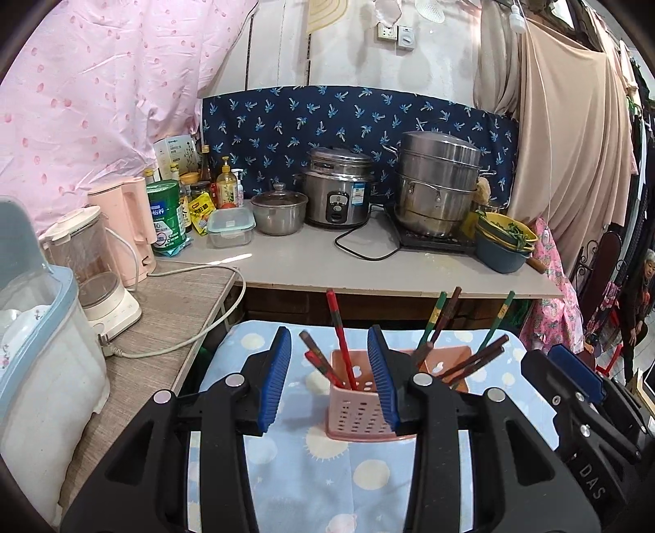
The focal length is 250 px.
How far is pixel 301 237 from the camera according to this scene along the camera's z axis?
79.8 centimetres

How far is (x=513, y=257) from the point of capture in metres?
0.631

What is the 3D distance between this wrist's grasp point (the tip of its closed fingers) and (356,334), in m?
0.388

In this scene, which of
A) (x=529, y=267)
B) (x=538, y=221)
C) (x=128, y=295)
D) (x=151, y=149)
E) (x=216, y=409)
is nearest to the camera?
(x=216, y=409)

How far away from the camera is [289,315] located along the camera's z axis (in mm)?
772

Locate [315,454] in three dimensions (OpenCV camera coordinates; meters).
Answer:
(-0.018, 0.265, 0.283)

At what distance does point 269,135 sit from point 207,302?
0.786 meters

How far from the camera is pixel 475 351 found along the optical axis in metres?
0.447

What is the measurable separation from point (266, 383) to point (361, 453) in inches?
12.33

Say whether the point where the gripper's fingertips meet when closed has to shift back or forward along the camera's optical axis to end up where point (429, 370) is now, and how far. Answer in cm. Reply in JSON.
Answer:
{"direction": "forward", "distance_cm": 17.4}

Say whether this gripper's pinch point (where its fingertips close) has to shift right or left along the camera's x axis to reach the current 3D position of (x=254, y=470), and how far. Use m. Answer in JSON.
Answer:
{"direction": "left", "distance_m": 0.101}

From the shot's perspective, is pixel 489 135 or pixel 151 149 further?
pixel 489 135

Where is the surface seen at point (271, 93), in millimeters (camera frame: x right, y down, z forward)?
(-230, -699, 829)

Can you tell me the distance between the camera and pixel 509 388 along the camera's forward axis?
35.5 cm

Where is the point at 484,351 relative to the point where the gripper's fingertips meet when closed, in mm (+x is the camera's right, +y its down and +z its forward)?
(157, 51, 77)

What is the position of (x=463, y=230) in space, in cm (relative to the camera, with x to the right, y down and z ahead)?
(50.2, -13.3, 83.3)

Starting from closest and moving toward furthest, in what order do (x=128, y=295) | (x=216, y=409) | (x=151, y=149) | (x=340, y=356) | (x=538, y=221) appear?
(x=216, y=409) < (x=340, y=356) < (x=128, y=295) < (x=151, y=149) < (x=538, y=221)

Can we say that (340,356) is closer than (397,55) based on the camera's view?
Yes

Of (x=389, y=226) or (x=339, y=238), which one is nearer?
(x=339, y=238)

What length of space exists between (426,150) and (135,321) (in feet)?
2.733

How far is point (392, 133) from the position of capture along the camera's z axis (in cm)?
90.7

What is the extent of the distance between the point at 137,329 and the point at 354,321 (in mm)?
591

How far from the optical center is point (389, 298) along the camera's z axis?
704mm

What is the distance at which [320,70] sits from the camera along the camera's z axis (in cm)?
86.1

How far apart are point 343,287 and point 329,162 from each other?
40.6cm

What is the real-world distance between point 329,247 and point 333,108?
58.3cm

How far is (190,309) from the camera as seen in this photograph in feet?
1.414
